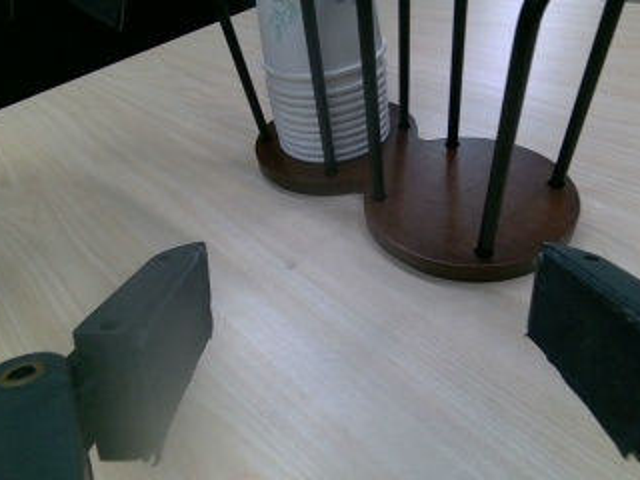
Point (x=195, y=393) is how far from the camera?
0.175m
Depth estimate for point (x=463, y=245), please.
0.198m
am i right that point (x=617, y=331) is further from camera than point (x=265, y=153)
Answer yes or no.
no
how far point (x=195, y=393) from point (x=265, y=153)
0.160m
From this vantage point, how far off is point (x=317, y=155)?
0.258m
